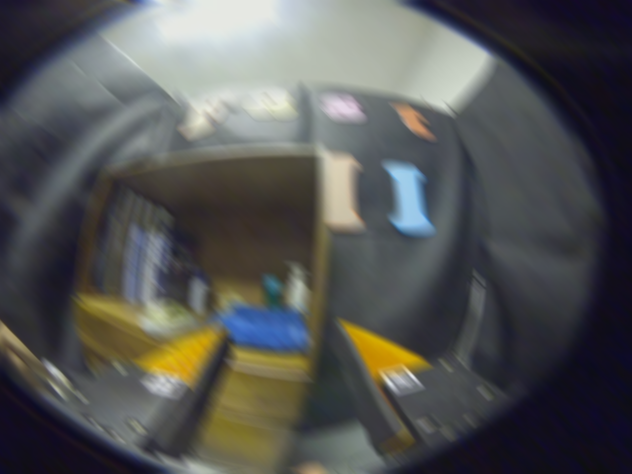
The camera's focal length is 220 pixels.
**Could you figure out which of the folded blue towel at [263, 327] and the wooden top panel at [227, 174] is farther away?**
the wooden top panel

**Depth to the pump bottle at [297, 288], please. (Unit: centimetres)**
roughly 53.5 cm

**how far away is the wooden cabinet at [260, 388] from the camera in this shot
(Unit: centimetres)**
roughly 22.2 cm

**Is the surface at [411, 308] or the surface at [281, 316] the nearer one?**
the surface at [281, 316]

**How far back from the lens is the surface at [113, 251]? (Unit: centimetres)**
roughly 38.4 cm

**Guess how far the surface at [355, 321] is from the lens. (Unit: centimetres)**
roughly 63.5 cm

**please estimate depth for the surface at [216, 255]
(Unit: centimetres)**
roughly 63.4 cm

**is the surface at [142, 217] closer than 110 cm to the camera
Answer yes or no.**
yes

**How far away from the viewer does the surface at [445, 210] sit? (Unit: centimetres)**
roughly 73.2 cm

